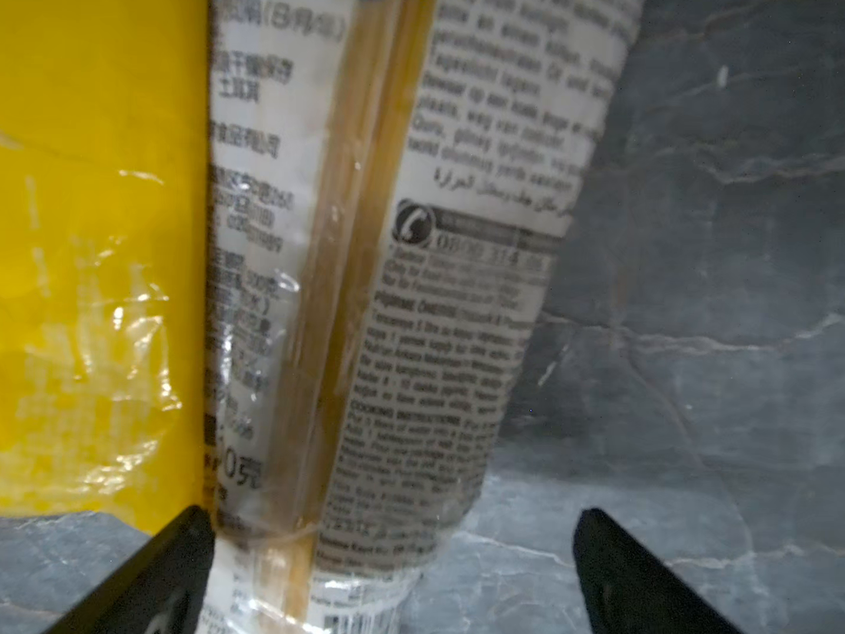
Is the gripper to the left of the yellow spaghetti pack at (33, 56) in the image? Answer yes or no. no
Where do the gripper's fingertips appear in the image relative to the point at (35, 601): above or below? above
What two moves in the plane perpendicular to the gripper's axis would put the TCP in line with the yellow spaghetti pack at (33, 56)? left by 6.4 cm; up by 9.2 cm
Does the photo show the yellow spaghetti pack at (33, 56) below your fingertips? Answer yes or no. no
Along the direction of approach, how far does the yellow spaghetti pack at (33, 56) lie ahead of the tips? 1.5 cm
